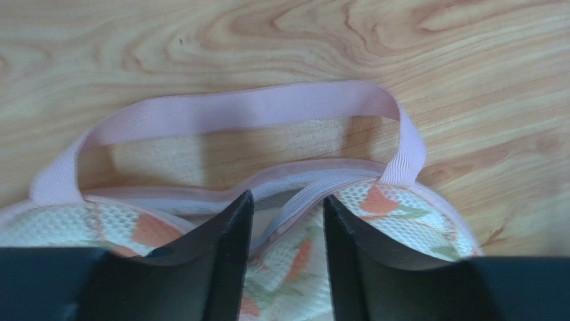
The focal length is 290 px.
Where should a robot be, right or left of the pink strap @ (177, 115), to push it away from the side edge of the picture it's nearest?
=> left
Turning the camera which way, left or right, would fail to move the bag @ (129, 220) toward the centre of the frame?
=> right
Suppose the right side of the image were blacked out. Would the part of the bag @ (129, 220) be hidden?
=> no
